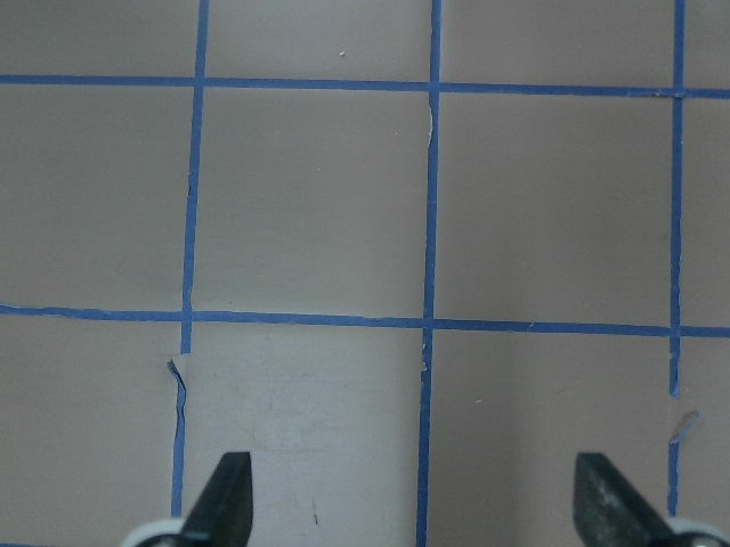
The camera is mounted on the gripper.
Report the depth value at pixel column 470, row 23.
(a) 21.0 in
(b) 12.7 in
Answer: a
Find the distance between pixel column 196, row 399 and the camera.
(a) 34.3 in
(b) 20.6 in
Answer: b
For this image, is pixel column 692, row 227 less than 9 in away from the camera?
(a) No
(b) Yes
Answer: a
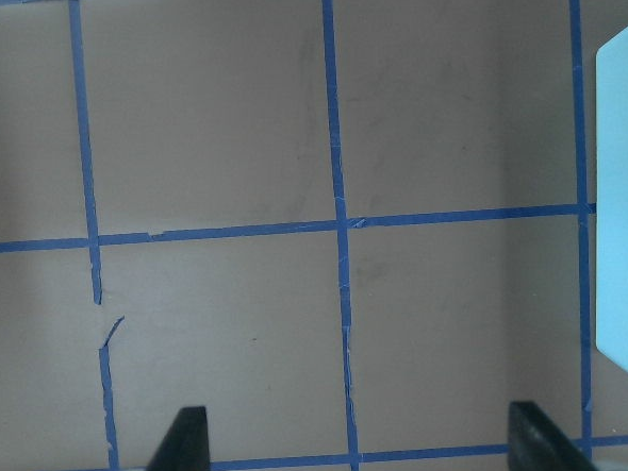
Report the depth value at pixel column 566, row 410.
(a) 57.0 in
(b) 27.9 in
(c) 19.5 in
(d) 39.9 in
Answer: c
Find the distance between pixel column 330, row 139 and the camera.
(a) 10.0 in
(b) 18.9 in
(c) 5.3 in
(d) 2.8 in
Answer: b
For this image, is pixel column 163, row 102 less than 8 in away from the camera?
(a) Yes
(b) No
Answer: b
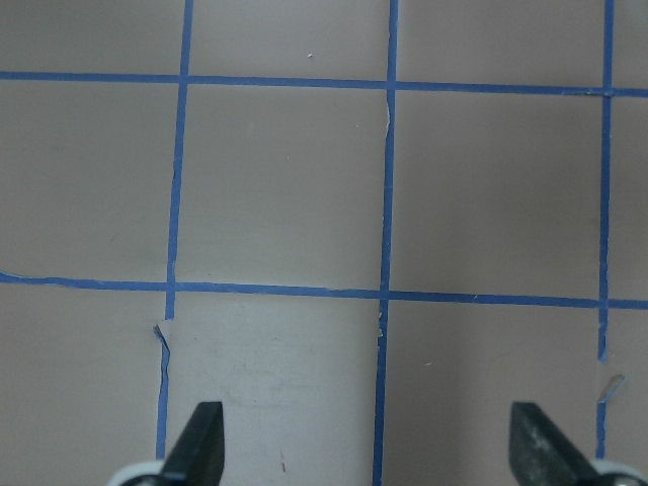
Report the depth value at pixel column 401, row 176.
(a) 20.8 in
(b) 36.6 in
(c) 64.2 in
(d) 11.9 in
Answer: a
Find the distance between pixel column 299, row 111 and the camera.
(a) 21.1 in
(b) 36.8 in
Answer: a
For this image, is pixel column 175, row 81 less than 9 in away from the camera?
(a) No
(b) Yes
Answer: a
